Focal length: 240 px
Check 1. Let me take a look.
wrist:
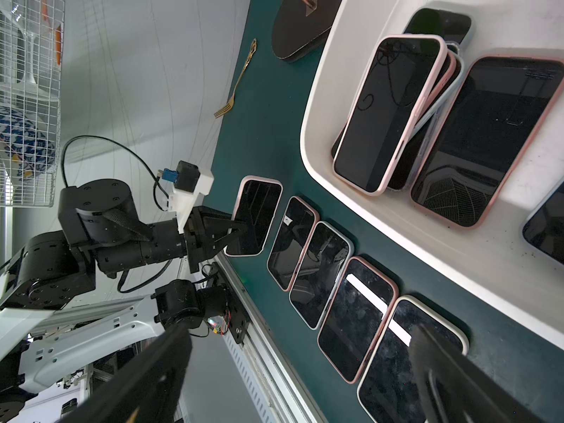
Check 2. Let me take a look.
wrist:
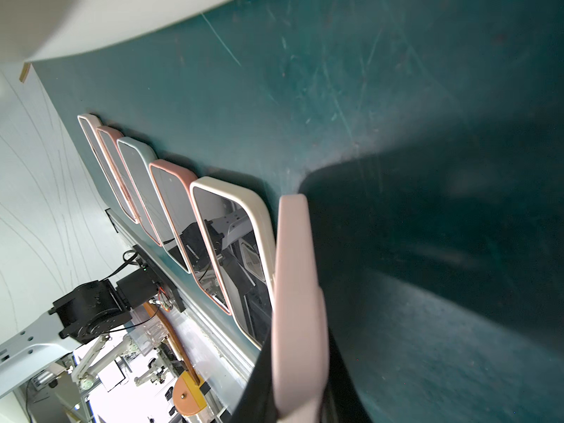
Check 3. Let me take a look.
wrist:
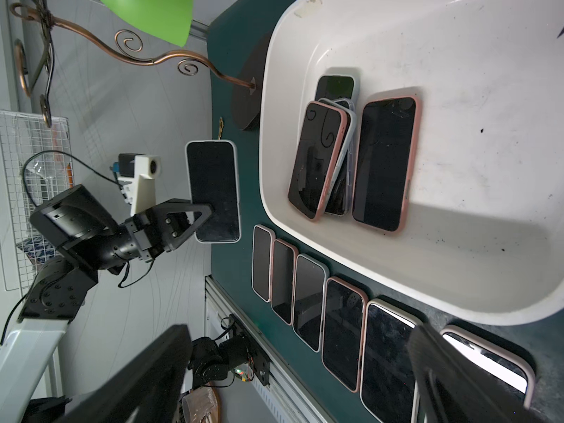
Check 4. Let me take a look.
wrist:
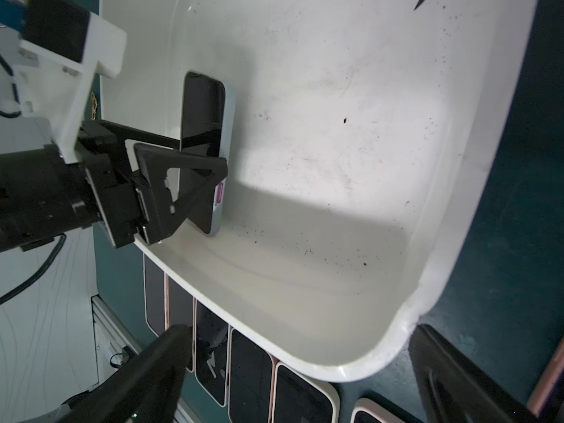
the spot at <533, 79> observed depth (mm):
128
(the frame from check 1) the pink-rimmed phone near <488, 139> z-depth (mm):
217
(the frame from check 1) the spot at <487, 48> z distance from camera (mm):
226
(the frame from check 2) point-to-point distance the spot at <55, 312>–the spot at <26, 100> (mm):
427
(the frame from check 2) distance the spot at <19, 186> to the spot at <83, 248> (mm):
196
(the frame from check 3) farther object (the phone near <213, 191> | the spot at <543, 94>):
phone near <213, 191>
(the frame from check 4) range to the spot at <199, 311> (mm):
355
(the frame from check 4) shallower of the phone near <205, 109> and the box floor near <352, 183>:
box floor
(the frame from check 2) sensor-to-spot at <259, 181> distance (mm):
131
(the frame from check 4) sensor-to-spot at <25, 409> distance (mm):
652
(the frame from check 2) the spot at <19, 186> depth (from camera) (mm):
562
